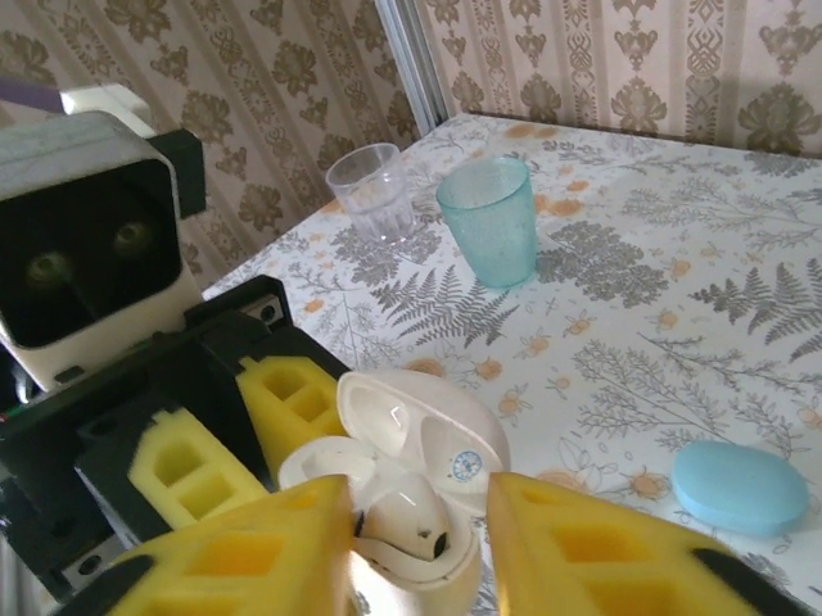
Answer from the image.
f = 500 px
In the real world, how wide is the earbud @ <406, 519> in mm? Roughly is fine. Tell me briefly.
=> Close to 16 mm.
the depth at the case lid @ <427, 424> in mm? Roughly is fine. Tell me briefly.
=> 103 mm, roughly.
